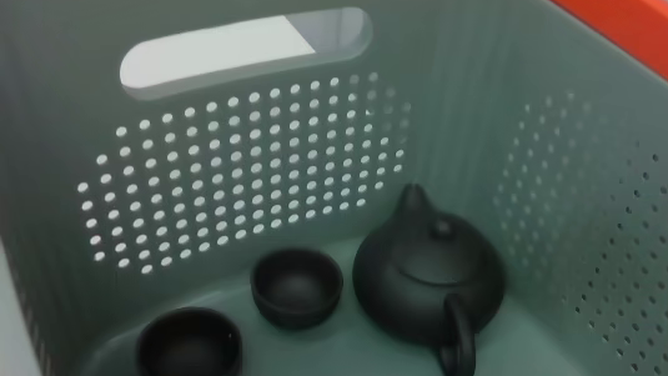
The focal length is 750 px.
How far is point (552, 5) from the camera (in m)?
0.35
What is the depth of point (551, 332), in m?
0.43
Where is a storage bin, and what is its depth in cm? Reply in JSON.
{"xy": [637, 216], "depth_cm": 35.1}
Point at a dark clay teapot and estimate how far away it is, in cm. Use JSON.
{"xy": [428, 277], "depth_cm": 39.3}
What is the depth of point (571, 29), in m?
0.35
